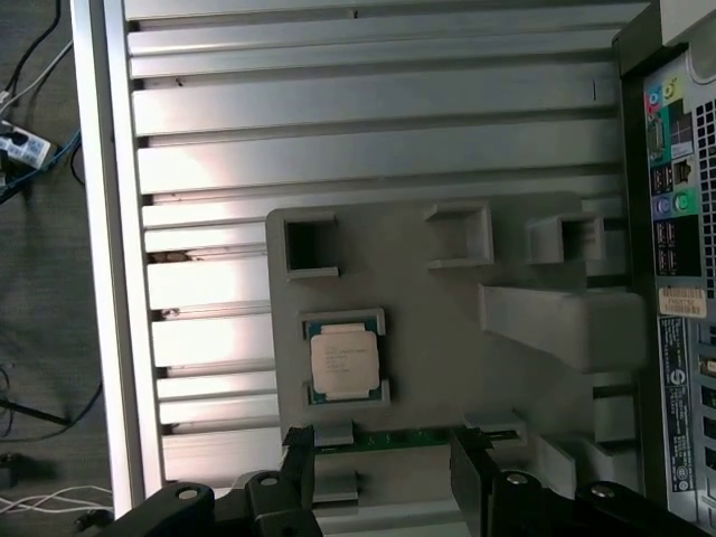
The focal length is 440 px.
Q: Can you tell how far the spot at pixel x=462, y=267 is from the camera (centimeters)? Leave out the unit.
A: 30.1
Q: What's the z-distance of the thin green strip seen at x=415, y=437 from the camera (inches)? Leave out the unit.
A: 11.5
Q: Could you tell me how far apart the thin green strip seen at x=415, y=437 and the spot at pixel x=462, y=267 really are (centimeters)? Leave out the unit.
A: 11.8
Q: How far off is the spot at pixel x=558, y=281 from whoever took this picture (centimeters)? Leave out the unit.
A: 30.4
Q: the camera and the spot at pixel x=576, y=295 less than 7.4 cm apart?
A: no
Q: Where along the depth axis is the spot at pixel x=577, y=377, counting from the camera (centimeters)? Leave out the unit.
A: 30.6
